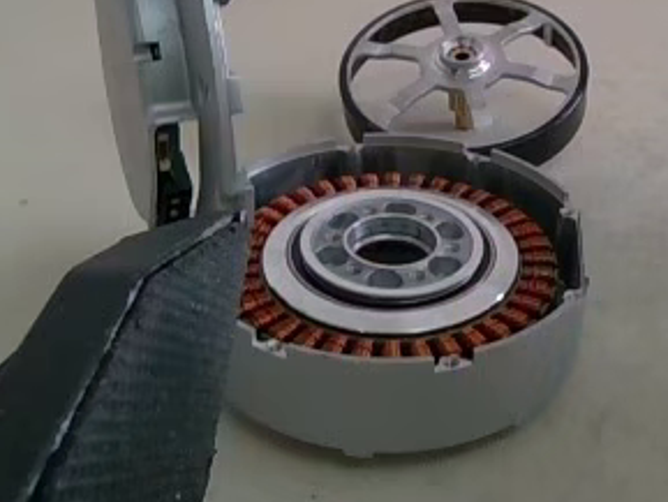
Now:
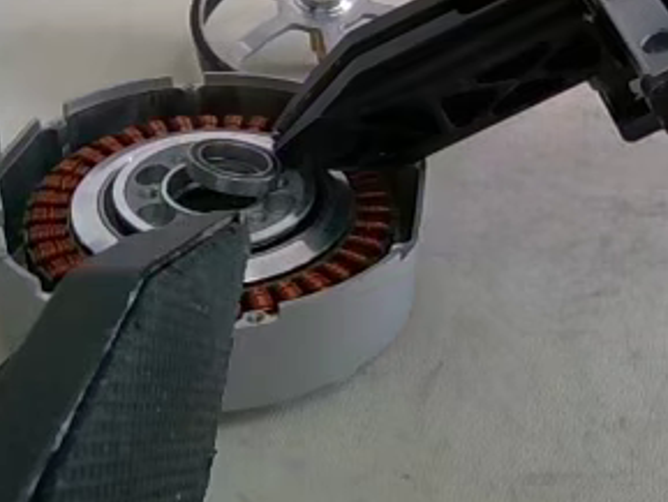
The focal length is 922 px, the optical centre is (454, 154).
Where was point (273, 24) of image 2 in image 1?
[418, 86]
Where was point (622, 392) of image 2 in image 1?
out of view
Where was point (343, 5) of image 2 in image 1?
[482, 66]
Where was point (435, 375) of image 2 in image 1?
[606, 418]
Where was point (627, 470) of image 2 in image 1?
out of view
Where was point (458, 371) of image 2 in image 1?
[627, 414]
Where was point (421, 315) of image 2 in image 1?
[585, 361]
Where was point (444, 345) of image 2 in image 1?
[611, 390]
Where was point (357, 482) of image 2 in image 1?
out of view
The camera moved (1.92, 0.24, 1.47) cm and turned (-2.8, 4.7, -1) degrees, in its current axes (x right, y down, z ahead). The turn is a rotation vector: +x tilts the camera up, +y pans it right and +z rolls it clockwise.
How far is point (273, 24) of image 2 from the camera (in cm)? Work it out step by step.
Same point in image 1: (418, 86)
Lens distortion: small
Corrected for the turn = (418, 86) rotated by (2.8, -4.7, 1) degrees = (343, 39)
Shift in x = 343 - 273 = 70 px
Pixels from centre = 343 - 454 = -111 px
Depth = (focal length · move right - pixels from centre · move ahead) / shift = (922 · 1.92 - (-111) · 1.47) / 70 = (1770.24 - (-163.17)) / 70 = 1933.41 / 70 = 27.6 cm
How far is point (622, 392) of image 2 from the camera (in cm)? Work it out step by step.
Same point in image 1: out of view, so can't triangulate
Depth by eye ≈ 19.1 cm
